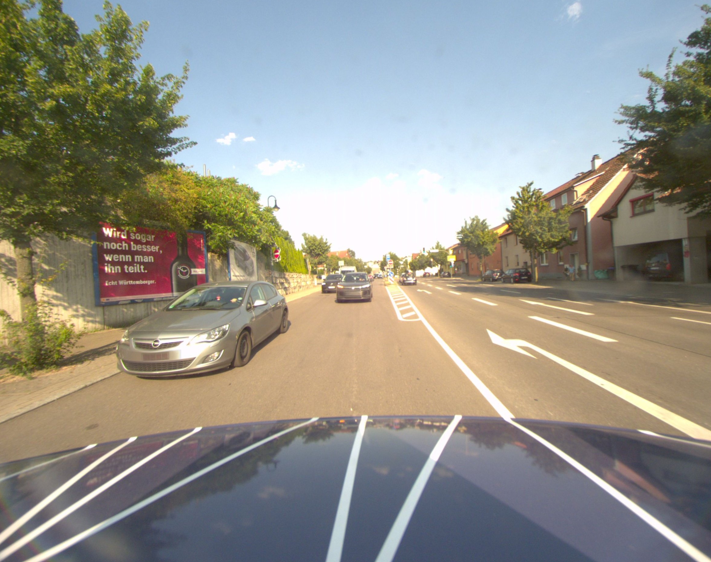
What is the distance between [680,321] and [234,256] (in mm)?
16907

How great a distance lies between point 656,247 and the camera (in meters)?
18.0

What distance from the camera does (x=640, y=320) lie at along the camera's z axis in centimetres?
816

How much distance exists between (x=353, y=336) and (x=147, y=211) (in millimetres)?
8230

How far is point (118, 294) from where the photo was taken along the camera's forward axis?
9339 millimetres

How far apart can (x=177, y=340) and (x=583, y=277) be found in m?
27.9

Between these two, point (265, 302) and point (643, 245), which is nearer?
point (265, 302)

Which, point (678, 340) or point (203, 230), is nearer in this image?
point (678, 340)

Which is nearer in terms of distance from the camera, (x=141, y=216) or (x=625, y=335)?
(x=625, y=335)

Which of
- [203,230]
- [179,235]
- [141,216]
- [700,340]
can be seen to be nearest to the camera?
[700,340]

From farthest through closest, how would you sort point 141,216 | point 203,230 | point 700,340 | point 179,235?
1. point 203,230
2. point 179,235
3. point 141,216
4. point 700,340

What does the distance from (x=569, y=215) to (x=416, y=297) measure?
13.9 m

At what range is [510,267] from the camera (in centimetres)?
3673

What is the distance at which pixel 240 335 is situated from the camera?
4.78 m

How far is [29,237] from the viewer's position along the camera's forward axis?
4782mm

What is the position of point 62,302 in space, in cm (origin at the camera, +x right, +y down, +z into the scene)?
(-831, 61, 820)

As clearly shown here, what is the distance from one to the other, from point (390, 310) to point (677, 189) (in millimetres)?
10948

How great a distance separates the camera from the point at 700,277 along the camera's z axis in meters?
13.5

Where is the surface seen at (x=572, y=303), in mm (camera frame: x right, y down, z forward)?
(10242, 1052, 12668)

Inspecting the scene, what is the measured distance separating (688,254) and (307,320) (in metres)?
19.5

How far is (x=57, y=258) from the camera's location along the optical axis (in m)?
8.14

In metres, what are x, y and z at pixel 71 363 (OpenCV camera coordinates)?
(-5.69, 1.65, 5.80)

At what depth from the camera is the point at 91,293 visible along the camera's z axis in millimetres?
8768
